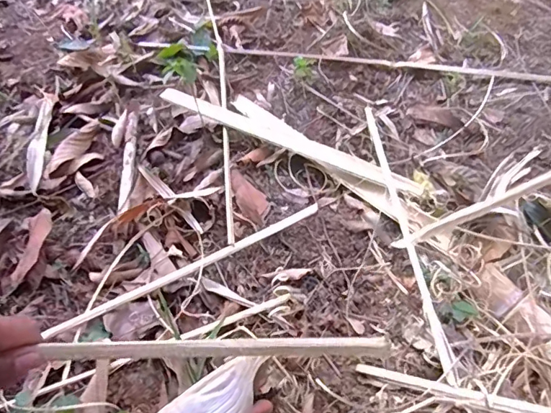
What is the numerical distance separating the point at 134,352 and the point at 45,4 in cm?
113.3

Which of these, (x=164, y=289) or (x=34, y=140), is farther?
(x=34, y=140)

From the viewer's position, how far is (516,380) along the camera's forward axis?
53.1 cm

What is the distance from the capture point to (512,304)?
1.795 feet

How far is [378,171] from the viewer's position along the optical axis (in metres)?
0.707

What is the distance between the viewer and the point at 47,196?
2.418 feet

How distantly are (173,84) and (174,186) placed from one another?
0.232 meters

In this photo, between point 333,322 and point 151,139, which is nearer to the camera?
point 333,322

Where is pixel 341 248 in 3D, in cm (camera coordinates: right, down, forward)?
(9.0, 5.8, 64.4)

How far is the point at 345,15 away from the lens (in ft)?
3.033

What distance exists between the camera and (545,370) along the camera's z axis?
0.503 m

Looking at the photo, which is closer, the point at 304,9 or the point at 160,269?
the point at 160,269

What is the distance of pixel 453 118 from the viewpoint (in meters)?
0.768

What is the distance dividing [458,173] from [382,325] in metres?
0.261

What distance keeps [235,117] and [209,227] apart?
0.199m

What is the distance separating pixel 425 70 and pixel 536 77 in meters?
0.186

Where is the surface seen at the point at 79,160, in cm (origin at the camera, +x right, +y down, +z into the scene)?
(-32.3, -7.5, 77.2)

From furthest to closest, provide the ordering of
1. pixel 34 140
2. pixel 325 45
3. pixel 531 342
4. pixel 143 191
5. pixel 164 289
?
1. pixel 325 45
2. pixel 34 140
3. pixel 143 191
4. pixel 164 289
5. pixel 531 342

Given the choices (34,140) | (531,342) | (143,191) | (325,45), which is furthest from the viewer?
(325,45)

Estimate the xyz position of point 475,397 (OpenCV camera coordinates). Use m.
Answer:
(0.210, 0.201, 0.493)

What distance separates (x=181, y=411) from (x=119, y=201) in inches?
15.49

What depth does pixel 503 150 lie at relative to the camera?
2.377ft

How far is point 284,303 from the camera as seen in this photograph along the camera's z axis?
1.902 ft
